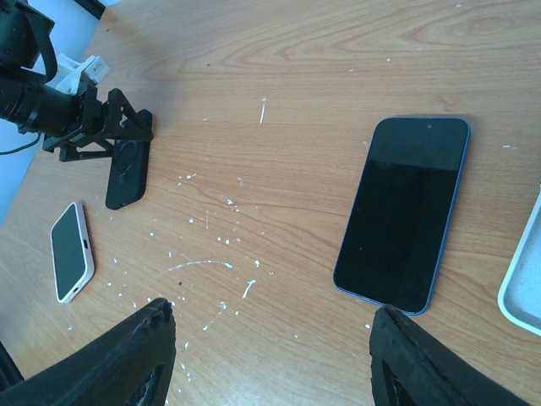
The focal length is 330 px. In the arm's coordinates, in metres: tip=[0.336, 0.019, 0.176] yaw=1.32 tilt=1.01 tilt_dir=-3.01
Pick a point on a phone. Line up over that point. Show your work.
Phone: at (391, 251)
Spot straight below the gripper: (402, 334)
Error right in the image: about 0.002 m
Error up in the image: about 0.056 m
Image right, in the arm's axes = (cos(yaw), sin(yaw)) = (cos(1.32), sin(1.32)) = (0.248, 0.969)
Image up, in the arm's axes = (-sin(yaw), cos(yaw)) = (-0.969, 0.248)
Move = error right * image right + error up * image up = 0.002 * (0.248, 0.969) + 0.056 * (-0.969, 0.248) = (-0.054, 0.016) m
New position = tip + move = (0.336, 0.019) + (-0.054, 0.016) = (0.282, 0.035) m
Distance to move = sqrt((-0.054)^2 + 0.016^2) = 0.056 m
Lined up to begin with (within 0.02 m)? 0.056 >= 0.02, so no
